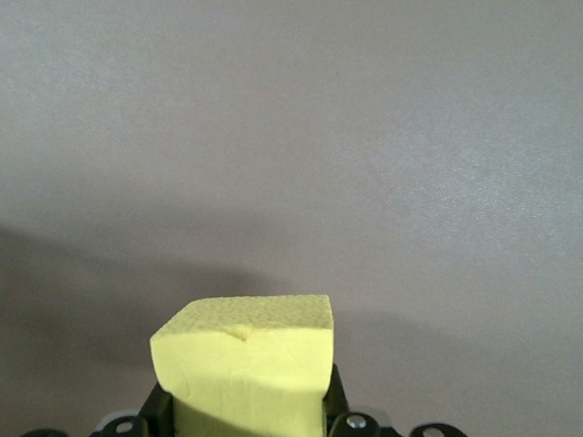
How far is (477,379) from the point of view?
0.259 metres

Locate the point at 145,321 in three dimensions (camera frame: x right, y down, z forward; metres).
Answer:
(-0.092, 0.065, 0.264)

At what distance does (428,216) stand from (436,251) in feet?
0.071

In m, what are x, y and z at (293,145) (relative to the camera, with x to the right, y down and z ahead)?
(0.001, -0.043, 0.255)

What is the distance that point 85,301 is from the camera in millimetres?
265

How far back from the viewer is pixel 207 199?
25.9cm

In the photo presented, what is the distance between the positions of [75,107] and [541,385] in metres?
0.332

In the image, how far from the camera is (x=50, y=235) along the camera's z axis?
26.3 cm

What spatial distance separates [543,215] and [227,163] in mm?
190

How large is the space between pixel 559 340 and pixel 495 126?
0.439ft

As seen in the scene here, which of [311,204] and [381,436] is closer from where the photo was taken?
[381,436]

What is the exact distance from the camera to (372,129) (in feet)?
0.831

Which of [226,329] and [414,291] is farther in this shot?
[414,291]

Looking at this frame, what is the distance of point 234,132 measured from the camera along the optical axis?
256 mm

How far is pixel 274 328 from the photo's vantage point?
0.414 feet

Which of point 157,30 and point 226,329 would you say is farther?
point 157,30

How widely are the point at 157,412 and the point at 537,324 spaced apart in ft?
0.754

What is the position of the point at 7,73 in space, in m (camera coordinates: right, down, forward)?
(-0.176, -0.090, 0.259)

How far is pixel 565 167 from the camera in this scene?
25.1cm

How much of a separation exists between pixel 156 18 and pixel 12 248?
17.0 centimetres

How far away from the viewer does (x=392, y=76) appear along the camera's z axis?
0.251 meters
